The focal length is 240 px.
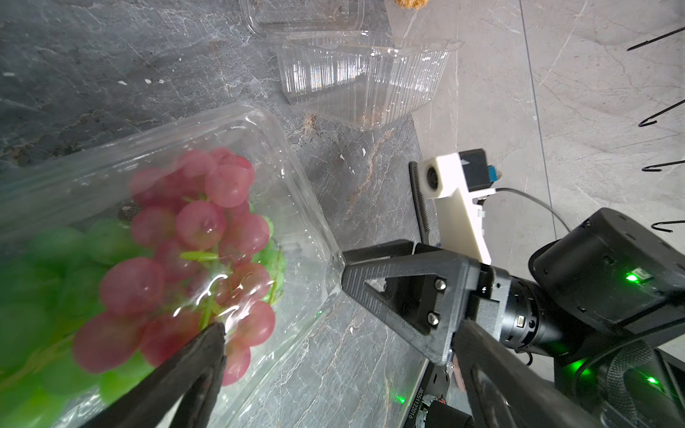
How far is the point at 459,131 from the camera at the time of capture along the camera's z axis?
1.552ft

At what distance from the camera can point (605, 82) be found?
1.109ft

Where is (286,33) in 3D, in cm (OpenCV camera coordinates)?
(-5.5, -16.2, 24.1)

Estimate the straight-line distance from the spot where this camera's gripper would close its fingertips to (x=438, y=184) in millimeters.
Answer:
116

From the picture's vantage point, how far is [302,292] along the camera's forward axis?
22.1 cm

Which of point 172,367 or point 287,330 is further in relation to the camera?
point 287,330

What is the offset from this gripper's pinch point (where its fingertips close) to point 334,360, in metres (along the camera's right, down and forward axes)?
(-0.007, 0.098, 0.149)

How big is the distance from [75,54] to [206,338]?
16.1 cm

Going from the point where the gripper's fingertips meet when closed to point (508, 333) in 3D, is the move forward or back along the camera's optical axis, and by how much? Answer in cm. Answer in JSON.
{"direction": "forward", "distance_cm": 6.2}

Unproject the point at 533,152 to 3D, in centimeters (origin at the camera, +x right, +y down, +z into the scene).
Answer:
(33.3, -8.6, 41.5)

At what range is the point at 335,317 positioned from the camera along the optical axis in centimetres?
25.1

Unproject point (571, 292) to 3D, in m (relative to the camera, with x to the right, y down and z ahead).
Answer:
(0.146, 0.052, 0.151)

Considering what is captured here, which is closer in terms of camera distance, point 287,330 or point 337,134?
point 287,330

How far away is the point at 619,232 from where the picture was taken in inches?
5.33

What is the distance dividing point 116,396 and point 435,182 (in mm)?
184

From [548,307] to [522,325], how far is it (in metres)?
0.026

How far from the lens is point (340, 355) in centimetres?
25.1

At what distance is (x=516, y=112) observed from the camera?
41.0cm

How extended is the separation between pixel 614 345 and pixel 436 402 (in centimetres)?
25.5

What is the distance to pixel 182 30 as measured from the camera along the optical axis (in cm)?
17.0

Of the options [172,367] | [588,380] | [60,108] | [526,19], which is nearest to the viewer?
[172,367]

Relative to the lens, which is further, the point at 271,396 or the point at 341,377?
the point at 341,377

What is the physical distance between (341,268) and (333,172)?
13.8 cm

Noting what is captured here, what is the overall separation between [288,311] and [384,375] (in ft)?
0.582

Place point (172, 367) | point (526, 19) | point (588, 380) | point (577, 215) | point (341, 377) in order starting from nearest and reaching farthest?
point (172, 367) → point (588, 380) → point (341, 377) → point (526, 19) → point (577, 215)

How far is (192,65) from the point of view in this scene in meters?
0.173

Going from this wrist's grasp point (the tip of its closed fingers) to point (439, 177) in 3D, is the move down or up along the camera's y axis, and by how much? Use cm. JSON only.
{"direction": "up", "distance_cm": 6.8}
